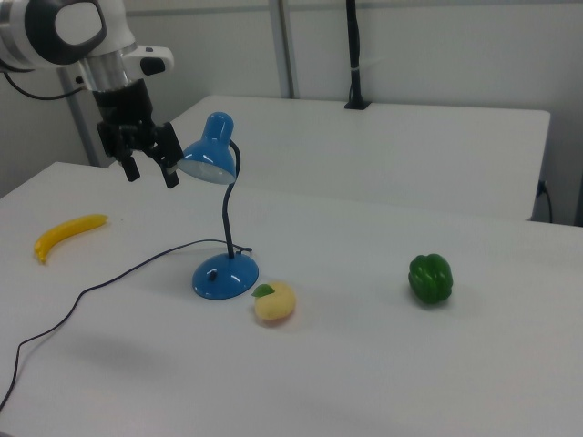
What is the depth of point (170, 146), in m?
0.82
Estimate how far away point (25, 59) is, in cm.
67.2
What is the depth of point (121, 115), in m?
0.79
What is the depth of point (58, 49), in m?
0.66
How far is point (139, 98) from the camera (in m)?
0.80
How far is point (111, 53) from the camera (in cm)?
74.6
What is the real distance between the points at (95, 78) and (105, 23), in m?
0.08
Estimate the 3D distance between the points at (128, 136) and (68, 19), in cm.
21.4
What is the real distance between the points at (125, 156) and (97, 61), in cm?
18.4
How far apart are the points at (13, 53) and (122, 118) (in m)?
0.17
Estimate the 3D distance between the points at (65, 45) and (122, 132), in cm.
19.7
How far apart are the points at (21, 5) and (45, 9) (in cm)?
2.6
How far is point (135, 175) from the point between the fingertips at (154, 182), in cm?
4.4
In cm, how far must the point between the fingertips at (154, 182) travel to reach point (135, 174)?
4.4
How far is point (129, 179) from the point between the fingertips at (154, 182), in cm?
4.6
